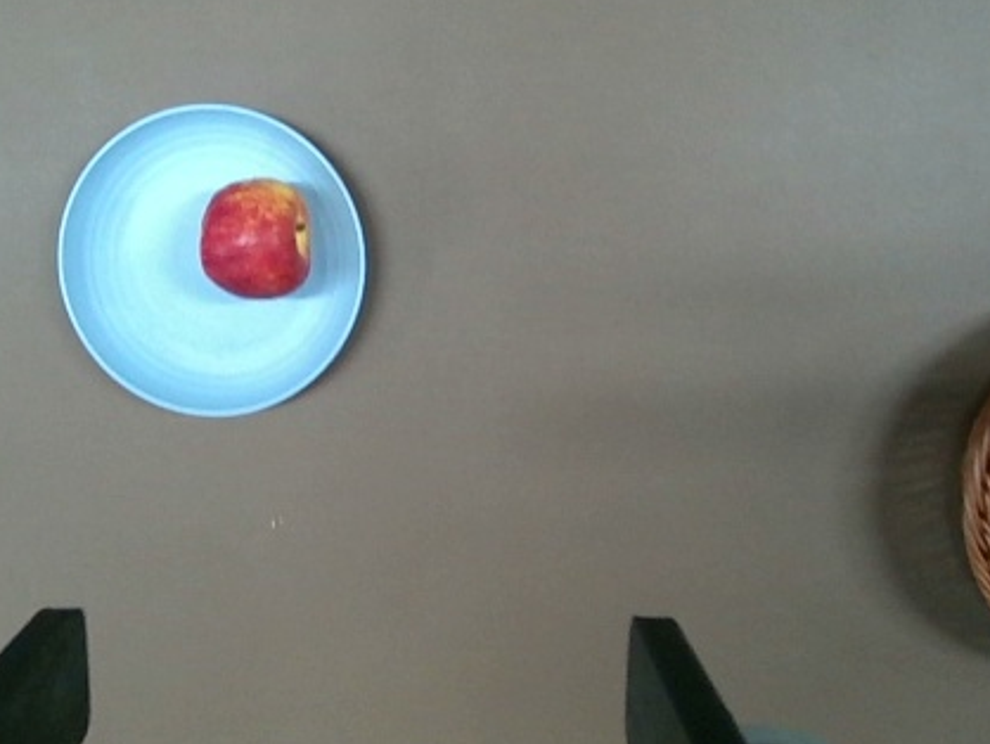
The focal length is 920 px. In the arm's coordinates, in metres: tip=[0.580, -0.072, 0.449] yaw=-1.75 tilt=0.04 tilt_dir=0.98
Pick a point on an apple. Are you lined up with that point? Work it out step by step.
Apple: pixel (254, 228)
Spot straight below the gripper: (426, 366)
Error right in the image ≈ -0.097 m
Error up in the image ≈ 0.091 m
Image right, in the arm's axes = (cos(yaw), sin(yaw)) = (cos(-1.75), sin(-1.75)) = (-0.178, -0.984)
Image up, in the arm's axes = (-sin(yaw), cos(yaw)) = (0.984, -0.178)
Move = error right × image right + error up × image up = -0.097 × (-0.178, -0.984) + 0.091 × (0.984, -0.178) = (0.107, 0.079) m
Goal = tip + move = (0.580, -0.072) + (0.107, 0.079) = (0.687, 0.007) m
Distance to move = √(0.107² + 0.079²) = 0.133 m
Lined up (within 0.02 m)? 0.133 ≥ 0.02, so no
